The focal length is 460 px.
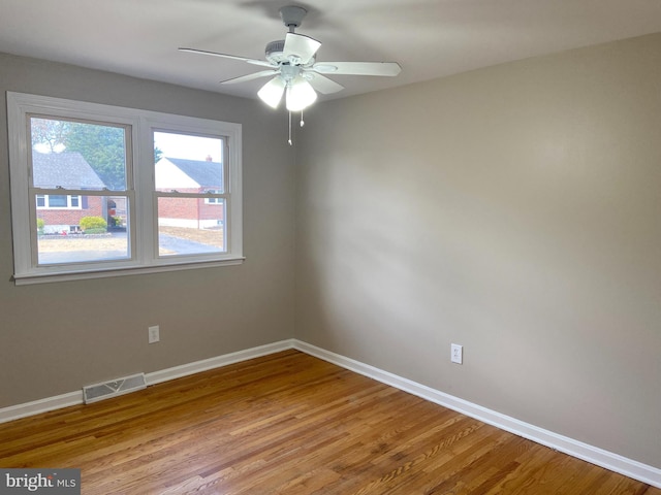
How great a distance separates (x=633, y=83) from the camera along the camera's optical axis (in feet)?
7.64

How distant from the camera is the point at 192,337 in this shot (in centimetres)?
377

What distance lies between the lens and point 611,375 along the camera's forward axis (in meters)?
2.48

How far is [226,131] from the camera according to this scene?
382 centimetres

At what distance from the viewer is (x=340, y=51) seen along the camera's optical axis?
103 inches

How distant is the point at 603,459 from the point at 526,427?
43 cm

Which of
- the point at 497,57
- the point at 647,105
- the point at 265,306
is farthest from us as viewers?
the point at 265,306

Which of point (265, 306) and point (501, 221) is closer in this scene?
point (501, 221)

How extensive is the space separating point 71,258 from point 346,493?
7.76ft

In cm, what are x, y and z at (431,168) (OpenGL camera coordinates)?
(71, 56, -324)

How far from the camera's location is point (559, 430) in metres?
2.69

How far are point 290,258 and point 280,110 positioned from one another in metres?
1.36

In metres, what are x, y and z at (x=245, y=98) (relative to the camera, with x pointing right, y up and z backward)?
(-0.72, 1.27, -3.90)

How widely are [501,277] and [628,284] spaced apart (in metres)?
0.69

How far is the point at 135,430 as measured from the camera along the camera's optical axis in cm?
284

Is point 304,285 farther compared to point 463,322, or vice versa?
point 304,285

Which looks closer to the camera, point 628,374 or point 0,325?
point 628,374

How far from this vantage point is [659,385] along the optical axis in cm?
233

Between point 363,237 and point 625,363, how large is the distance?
1967 millimetres

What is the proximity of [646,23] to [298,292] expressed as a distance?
3219mm

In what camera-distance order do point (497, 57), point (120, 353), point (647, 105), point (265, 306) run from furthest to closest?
point (265, 306)
point (120, 353)
point (497, 57)
point (647, 105)

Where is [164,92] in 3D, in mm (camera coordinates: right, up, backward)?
(-1240, 1162, -3441)

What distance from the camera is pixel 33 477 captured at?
2318 millimetres
